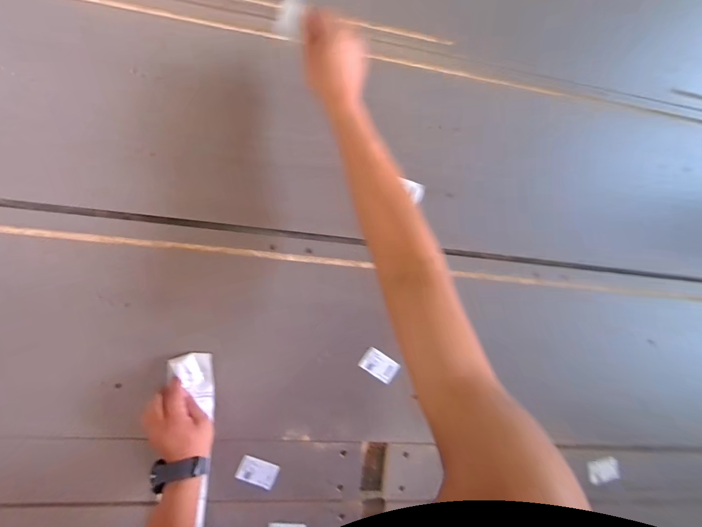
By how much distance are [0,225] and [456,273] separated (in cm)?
71.5

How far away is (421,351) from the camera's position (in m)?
0.335

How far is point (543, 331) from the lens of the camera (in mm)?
1058

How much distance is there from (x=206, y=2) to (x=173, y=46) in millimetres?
91

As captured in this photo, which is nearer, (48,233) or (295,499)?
(48,233)

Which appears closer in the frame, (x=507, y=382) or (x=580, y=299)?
(x=580, y=299)

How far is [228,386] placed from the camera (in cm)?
59.4

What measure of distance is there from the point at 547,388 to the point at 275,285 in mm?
1009

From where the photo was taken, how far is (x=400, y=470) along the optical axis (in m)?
0.583

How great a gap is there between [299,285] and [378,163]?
338mm

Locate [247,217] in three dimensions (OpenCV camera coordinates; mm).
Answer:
(-192, -86, 610)

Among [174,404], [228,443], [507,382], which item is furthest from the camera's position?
[507,382]

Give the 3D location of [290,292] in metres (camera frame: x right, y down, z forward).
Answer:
(-0.122, 0.057, 0.659)

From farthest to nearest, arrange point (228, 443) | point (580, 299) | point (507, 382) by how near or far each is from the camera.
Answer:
point (507, 382)
point (580, 299)
point (228, 443)

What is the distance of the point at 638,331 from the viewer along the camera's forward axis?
81.8 centimetres

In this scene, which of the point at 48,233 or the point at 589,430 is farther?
the point at 589,430

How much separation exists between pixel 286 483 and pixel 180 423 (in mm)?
229

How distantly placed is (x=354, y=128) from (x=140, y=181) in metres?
0.363

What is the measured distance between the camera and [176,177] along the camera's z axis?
557 millimetres

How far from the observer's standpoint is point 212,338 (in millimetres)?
595

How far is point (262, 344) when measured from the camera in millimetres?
637

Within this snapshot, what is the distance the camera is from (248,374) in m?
0.616

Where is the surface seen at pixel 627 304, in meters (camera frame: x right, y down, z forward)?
(0.670, 0.099, 0.796)
